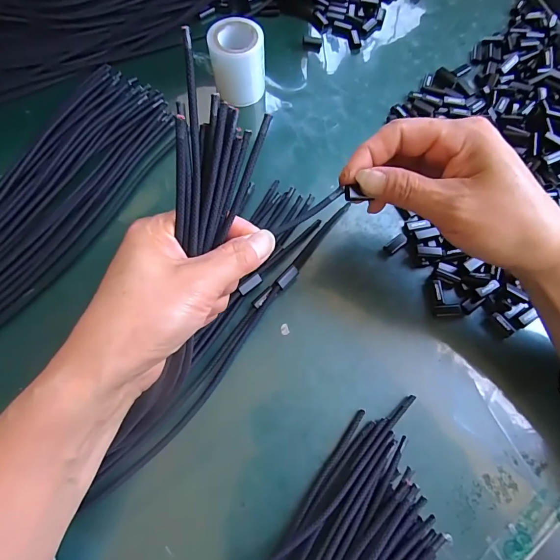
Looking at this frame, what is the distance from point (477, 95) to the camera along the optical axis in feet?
1.15

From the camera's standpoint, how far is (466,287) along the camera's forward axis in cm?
28.4

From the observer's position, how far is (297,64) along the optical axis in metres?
0.37

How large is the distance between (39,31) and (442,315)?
1.387ft

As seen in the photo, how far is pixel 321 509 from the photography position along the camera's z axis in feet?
0.75

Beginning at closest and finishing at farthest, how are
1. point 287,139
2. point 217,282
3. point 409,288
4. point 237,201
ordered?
point 217,282 → point 237,201 → point 409,288 → point 287,139

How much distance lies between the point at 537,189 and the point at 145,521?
30.4 centimetres

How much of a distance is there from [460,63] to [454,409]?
330 millimetres

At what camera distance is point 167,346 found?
0.580 feet

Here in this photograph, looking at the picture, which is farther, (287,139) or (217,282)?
(287,139)

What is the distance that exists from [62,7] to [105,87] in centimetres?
7.9

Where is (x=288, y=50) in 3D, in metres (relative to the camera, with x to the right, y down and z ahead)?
(0.009, -0.229, 0.374)

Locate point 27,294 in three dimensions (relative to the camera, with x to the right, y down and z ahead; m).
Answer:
(-0.188, 0.011, 0.278)

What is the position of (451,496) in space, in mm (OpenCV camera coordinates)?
(109, 138, 238)

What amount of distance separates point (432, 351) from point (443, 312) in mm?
31

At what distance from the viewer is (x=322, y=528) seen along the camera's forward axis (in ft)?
0.73

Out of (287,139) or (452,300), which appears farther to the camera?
(287,139)

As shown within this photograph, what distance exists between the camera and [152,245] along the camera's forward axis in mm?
190

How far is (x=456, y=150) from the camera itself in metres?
0.20

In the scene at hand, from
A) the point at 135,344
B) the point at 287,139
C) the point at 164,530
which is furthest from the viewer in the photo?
the point at 287,139

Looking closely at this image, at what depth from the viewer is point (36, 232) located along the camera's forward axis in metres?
0.29

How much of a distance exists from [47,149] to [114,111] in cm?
6.5
